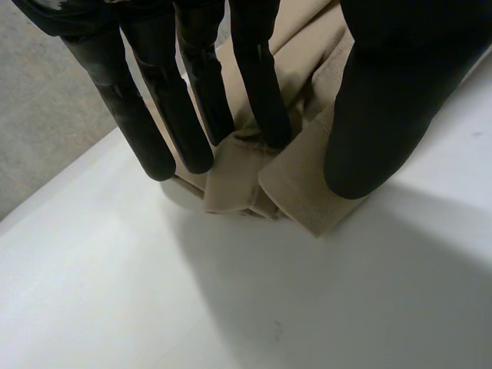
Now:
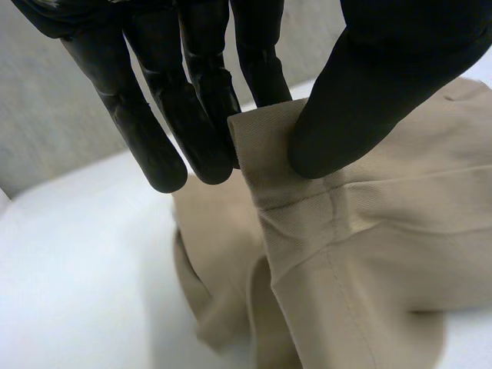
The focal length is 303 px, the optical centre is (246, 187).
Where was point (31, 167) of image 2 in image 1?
[4, 189]
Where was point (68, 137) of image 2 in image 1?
[31, 144]
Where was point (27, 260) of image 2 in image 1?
[0, 272]
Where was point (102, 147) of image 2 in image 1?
[71, 145]
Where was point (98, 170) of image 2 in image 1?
[72, 167]
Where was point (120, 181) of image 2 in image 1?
[92, 165]
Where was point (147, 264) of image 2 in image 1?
[120, 218]
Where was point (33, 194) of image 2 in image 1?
[13, 215]
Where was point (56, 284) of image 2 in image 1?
[26, 281]
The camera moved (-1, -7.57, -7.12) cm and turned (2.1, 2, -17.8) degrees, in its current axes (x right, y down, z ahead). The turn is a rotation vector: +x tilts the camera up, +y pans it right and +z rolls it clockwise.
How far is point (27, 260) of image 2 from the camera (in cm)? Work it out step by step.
Match in image 1: (0, 272)
Lens distortion: small
Without the rotation = (0, 272) rotated by (-2.1, -2, 17.8) degrees = (-36, 202)
Shift in x = -36 − 27 = -63 px
Pixels from centre = -36 − 246 = -282 px
Depth = (focal length × move right − pixels from centre × move ahead) ÷ shift = (303 × (-1) − (-282) × (-7.12)) ÷ (-63) = (-303 − 2007.84) ÷ (-63) = -2310.84 ÷ (-63) = 36.7 cm
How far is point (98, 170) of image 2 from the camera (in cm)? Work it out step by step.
Match in image 1: (72, 167)
Lens distortion: small
Without the rotation = (72, 167) rotated by (-2.1, -2, 17.8) degrees = (72, 123)
Shift in y = 123 − 170 = -47 px
Pixels from centre = 123 − 187 = -64 px
Depth = (focal length × move down − pixels from centre × move ahead) ÷ shift = (303 × (-7.57) − (-64) × (-7.12)) ÷ (-47) = (-2293.71 − 455.68) ÷ (-47) = -2749.39 ÷ (-47) = 58.5 cm
